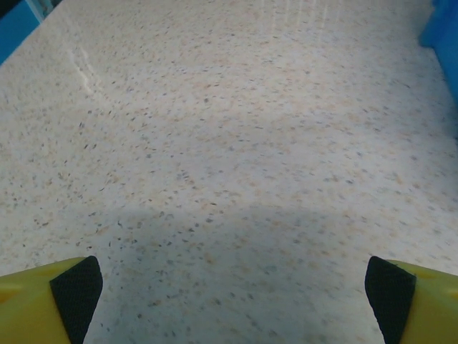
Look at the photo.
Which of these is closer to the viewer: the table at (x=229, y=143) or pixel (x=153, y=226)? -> Pixel (x=153, y=226)
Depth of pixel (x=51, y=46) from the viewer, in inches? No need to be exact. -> Approximately 12 inches
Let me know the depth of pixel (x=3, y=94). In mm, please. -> Approximately 258 millimeters
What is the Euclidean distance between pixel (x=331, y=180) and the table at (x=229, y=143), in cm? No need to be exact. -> Approximately 8 centimeters
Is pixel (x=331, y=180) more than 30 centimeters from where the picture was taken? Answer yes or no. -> No
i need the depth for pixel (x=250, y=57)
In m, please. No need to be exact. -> Approximately 0.27 meters
